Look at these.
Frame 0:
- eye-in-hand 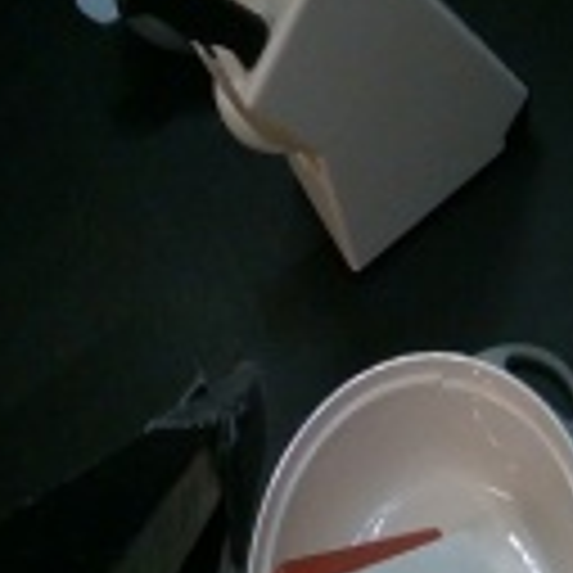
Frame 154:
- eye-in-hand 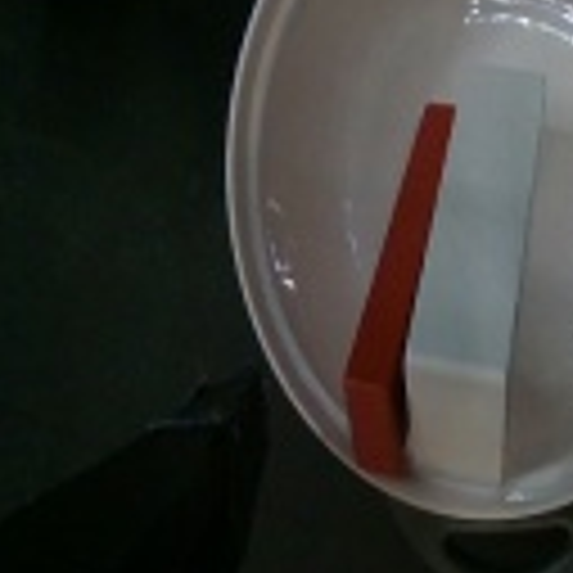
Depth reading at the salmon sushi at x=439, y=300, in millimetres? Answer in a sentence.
It's 170 millimeters away.

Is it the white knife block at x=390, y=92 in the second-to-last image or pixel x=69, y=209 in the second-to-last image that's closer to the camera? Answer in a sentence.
The white knife block at x=390, y=92 in the second-to-last image is nearer.

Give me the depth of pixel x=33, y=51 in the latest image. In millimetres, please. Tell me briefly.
275 millimeters or so.

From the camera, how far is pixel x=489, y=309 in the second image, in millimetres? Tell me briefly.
Around 166 millimeters.

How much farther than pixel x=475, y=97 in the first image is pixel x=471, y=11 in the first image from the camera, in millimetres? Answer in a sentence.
Pixel x=471, y=11 in the first image is 91 millimeters farther back.

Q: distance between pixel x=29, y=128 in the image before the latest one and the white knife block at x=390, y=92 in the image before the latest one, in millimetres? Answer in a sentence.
My estimate is 291 millimeters.

